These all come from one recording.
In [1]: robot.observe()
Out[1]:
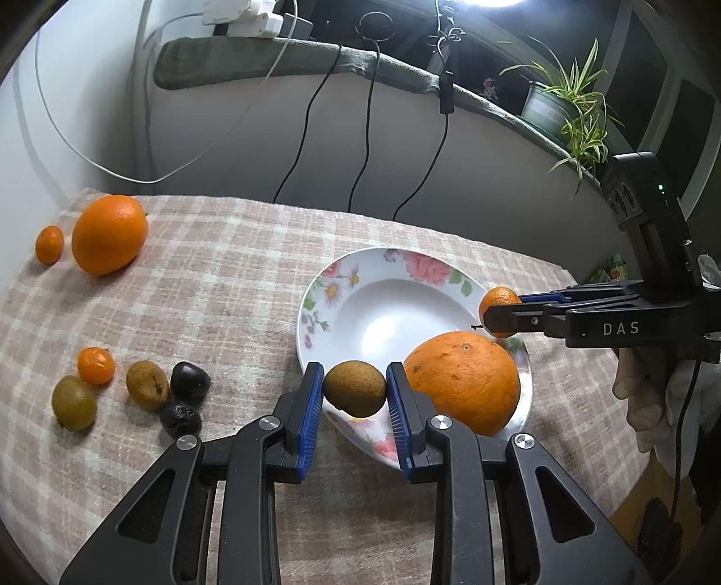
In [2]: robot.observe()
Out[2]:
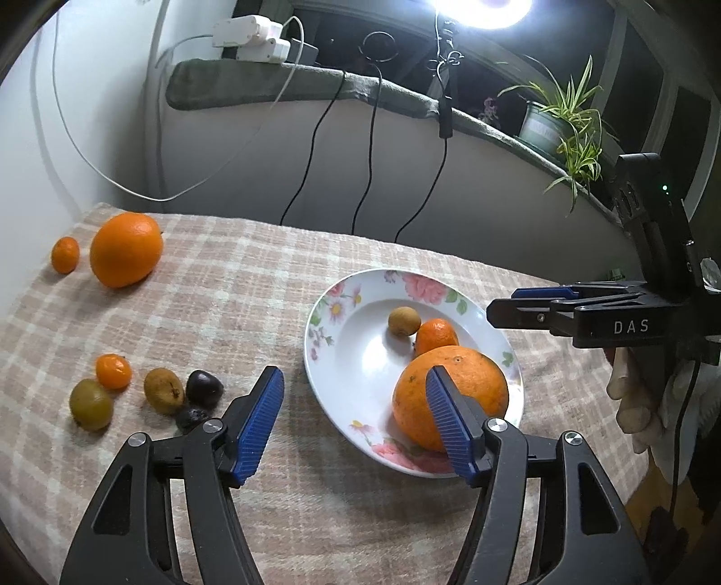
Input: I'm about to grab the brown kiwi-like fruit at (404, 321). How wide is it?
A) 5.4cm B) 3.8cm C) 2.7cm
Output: C
